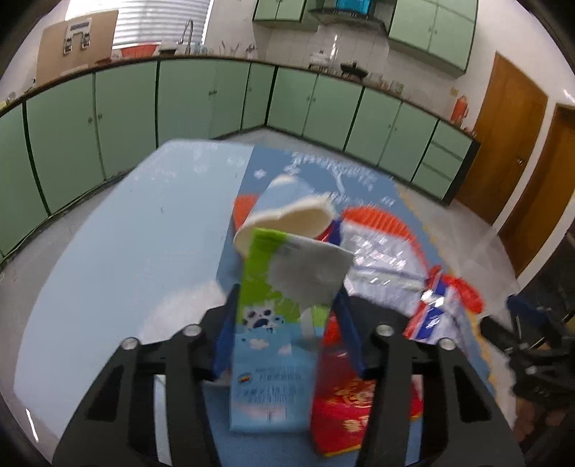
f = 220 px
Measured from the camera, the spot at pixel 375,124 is 1.72 m away.
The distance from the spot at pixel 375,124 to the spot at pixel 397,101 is 0.31 m.
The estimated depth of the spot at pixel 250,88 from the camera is 1.70 m.
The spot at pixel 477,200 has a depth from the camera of 1.92 m.
